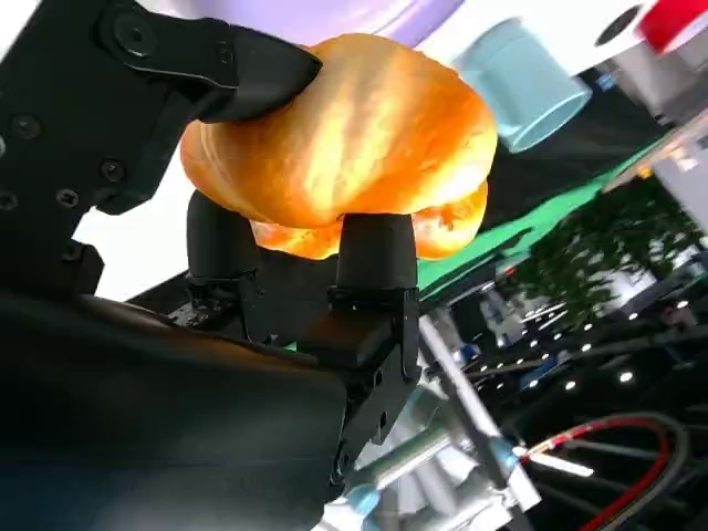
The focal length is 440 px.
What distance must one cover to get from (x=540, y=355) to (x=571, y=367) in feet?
1.19

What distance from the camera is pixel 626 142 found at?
0.93 meters

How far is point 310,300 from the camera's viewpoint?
804 mm

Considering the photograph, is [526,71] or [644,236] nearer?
[526,71]

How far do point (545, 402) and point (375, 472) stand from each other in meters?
4.76

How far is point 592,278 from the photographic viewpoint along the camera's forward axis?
3.98 metres

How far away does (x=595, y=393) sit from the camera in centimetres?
492.2

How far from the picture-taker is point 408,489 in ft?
5.28

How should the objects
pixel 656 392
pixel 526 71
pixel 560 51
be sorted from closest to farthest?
pixel 526 71 < pixel 560 51 < pixel 656 392

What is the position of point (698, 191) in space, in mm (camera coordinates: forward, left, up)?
(2090, -1678, 380)

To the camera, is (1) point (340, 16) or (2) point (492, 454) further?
(2) point (492, 454)

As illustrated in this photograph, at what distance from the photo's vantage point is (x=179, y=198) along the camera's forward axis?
0.36 meters

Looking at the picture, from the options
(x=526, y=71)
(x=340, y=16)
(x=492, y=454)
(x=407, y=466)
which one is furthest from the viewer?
(x=407, y=466)

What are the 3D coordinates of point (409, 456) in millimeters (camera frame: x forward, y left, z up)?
(1238, -159, -536)

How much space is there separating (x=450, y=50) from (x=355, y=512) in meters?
1.09

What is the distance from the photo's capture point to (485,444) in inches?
29.73

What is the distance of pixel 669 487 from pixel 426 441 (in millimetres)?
3553

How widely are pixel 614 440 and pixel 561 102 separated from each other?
17.632 feet

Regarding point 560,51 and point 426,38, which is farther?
point 560,51

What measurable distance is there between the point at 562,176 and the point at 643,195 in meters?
3.49

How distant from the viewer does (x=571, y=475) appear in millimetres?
4682

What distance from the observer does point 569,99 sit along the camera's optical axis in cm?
36.6

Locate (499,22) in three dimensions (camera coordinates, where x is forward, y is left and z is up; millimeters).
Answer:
(386, -130, 223)
